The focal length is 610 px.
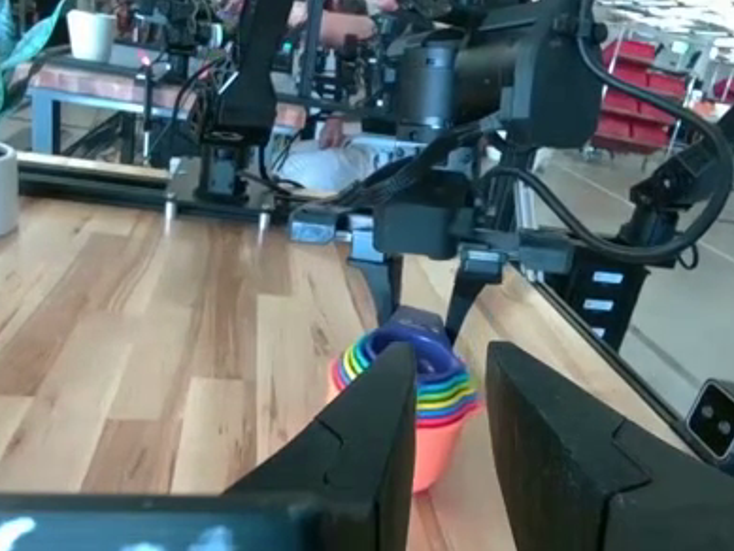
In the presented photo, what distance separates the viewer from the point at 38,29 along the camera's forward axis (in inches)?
21.72

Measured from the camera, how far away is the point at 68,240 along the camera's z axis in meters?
0.606

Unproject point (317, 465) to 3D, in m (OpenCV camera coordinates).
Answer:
(-0.005, 0.020, 0.064)

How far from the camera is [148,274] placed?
1.863 feet

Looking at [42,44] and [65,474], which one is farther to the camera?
[42,44]

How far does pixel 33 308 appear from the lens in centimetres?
47.8

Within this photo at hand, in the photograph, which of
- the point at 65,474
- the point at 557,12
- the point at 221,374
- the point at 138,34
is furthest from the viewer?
the point at 138,34

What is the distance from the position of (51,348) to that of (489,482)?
0.308m

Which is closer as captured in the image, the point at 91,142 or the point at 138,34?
the point at 138,34

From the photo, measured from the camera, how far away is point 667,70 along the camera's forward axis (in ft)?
13.428

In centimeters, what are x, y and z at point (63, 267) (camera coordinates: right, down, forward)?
(-26.6, -0.8, 55.2)

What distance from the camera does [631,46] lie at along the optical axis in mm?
4093

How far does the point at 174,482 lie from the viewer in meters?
0.333

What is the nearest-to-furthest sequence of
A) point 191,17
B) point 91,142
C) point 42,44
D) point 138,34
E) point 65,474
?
point 65,474 < point 42,44 < point 191,17 < point 138,34 < point 91,142

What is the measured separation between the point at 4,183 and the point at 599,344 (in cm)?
58.5

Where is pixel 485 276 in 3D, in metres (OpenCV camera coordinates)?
(0.075, 0.001, 0.382)

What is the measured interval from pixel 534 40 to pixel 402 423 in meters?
0.275

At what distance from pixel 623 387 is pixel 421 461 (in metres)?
0.251

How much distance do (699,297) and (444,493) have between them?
3.687 meters

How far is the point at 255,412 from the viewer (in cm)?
40.2

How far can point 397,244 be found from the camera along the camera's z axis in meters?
0.347

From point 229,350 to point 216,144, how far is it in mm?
336

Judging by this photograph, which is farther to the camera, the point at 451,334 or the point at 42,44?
the point at 42,44
